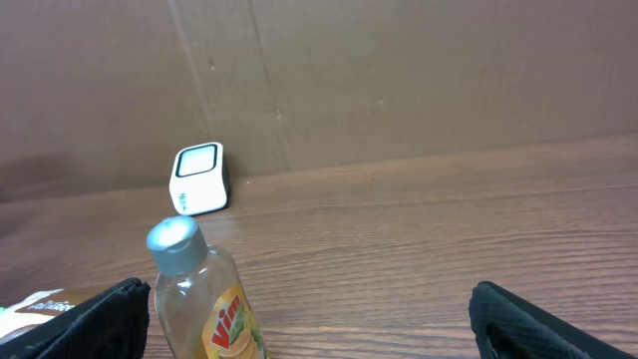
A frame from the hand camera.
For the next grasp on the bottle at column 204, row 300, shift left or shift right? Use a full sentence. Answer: To center on the bottle at column 204, row 300, the arm must translate left.
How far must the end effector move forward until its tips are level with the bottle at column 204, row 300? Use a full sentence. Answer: Looking down the gripper's axis, the fingertips are behind the bottle at column 204, row 300 by 7.8 centimeters.
